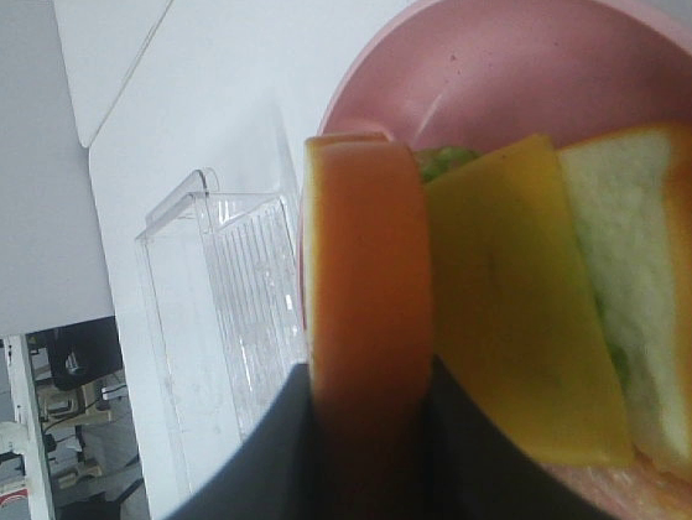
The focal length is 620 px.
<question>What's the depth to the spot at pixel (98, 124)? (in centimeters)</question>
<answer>I'd estimate 67.8 cm.</answer>
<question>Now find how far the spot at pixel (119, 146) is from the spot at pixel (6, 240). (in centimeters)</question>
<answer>My estimate is 22.6 cm.</answer>
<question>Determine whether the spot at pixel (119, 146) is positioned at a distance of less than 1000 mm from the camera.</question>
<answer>yes</answer>
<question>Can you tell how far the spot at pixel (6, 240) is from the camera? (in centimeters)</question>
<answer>Roughly 73.9 cm.</answer>
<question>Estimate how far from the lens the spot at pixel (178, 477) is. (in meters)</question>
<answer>0.414 m from the camera.</answer>
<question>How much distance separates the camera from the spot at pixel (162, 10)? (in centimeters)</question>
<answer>About 45.7 cm.</answer>
